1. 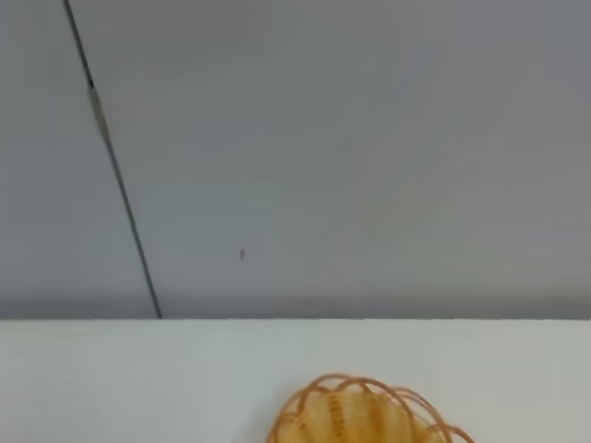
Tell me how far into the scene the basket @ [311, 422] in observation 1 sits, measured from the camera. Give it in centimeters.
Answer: 55.7cm.
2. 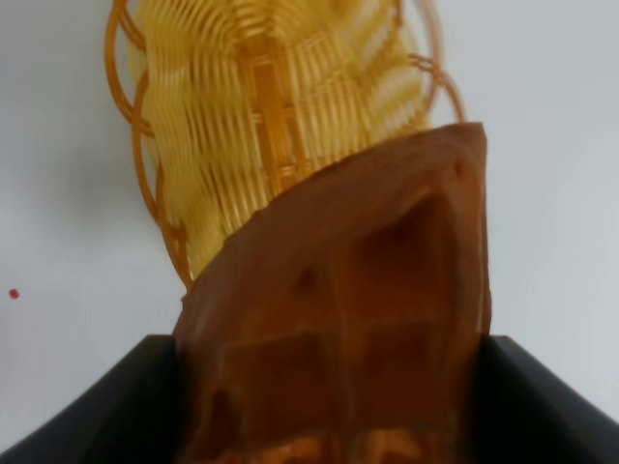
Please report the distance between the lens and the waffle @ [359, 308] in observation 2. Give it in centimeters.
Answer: 10.6cm.
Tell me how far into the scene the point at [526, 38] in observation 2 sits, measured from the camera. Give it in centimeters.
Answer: 28.1cm.
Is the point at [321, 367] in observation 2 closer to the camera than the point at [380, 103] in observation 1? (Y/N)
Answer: Y.
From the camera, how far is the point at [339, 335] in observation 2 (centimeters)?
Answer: 10.5cm.
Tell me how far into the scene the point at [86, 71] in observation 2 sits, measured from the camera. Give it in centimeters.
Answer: 22.2cm.
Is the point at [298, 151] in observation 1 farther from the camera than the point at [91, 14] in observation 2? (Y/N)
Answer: Y.
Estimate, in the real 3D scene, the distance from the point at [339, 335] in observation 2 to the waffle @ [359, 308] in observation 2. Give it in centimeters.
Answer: 0.6cm.
